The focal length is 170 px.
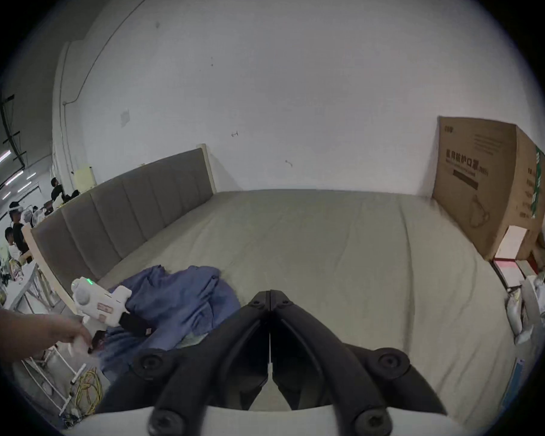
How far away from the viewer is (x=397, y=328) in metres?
0.236

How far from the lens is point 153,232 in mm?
746

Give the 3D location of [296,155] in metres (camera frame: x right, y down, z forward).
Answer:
(0.140, -0.370, 0.960)

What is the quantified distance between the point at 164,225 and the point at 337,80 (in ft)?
4.013

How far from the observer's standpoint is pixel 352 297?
334 mm

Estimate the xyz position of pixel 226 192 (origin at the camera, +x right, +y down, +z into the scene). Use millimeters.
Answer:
(-335, -190, 1214)

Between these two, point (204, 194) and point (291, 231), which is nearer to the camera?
point (291, 231)

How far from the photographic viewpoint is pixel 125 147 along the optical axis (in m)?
1.325

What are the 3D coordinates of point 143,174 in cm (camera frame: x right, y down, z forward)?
(-64.2, -22.6, 67.6)

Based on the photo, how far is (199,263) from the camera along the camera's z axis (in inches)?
20.10

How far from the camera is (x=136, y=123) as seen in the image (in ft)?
3.789

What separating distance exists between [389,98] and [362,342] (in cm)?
105.5

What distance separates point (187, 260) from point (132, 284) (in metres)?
0.226

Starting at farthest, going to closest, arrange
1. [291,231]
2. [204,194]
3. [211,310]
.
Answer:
[204,194] > [291,231] > [211,310]

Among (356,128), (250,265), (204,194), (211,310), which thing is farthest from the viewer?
(204,194)

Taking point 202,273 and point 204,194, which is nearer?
point 202,273

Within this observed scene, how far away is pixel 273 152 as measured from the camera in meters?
0.994

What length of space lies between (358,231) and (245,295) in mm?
434

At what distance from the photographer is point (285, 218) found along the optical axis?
0.718 metres

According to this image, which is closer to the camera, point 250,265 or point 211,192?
point 250,265

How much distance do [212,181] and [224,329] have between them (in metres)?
1.273

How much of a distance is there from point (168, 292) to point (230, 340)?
466mm

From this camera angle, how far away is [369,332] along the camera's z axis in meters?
0.250
